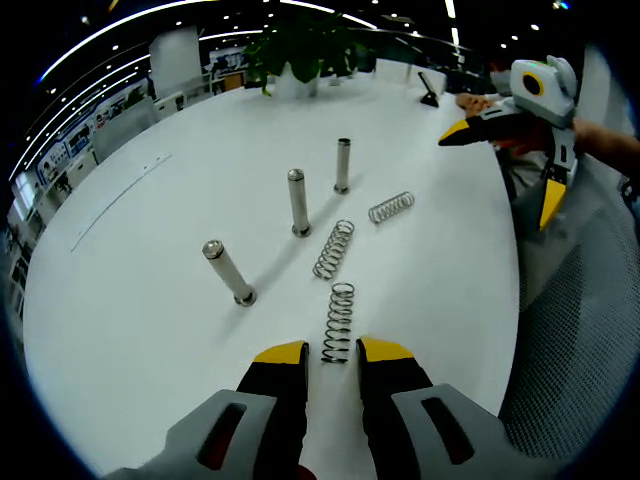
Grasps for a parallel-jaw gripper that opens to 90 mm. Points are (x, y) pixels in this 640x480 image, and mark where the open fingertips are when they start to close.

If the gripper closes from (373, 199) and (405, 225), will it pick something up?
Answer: Yes

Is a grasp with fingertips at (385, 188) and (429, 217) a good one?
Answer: Yes

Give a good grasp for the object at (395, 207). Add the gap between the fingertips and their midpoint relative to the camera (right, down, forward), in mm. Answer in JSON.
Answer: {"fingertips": [[375, 195], [409, 226]], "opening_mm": 52, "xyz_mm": [62, -33, 202]}

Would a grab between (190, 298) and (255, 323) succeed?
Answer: No

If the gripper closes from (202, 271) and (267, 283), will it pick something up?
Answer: Yes

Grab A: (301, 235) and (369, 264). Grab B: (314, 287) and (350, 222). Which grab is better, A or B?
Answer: B

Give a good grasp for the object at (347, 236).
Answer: [[317, 290], [341, 219]]

